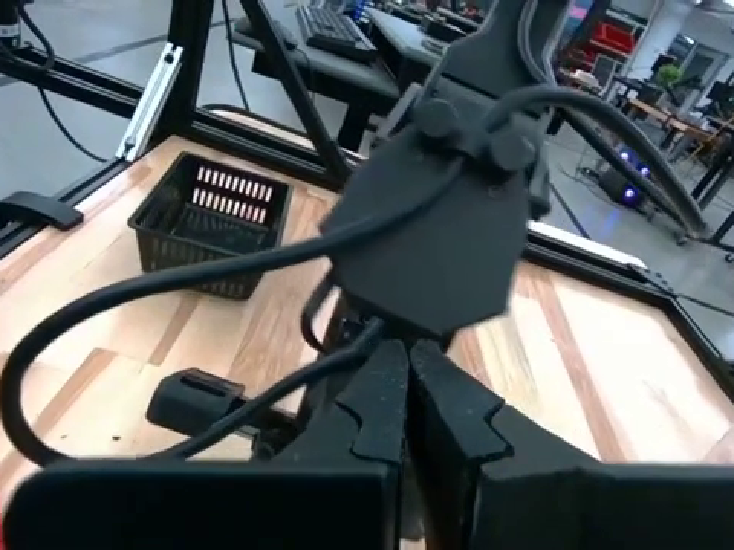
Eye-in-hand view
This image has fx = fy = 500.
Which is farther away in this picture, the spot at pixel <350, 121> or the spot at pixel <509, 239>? the spot at pixel <350, 121>
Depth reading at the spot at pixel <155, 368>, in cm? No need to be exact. 33 cm
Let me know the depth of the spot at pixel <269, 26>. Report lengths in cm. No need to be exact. 56 cm
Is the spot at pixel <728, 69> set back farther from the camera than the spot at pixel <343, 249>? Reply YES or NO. YES
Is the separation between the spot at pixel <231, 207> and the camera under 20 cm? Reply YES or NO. NO
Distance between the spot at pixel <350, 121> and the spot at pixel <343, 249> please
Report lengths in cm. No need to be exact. 93 cm
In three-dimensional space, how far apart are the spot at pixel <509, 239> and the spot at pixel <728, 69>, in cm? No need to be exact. 550 cm
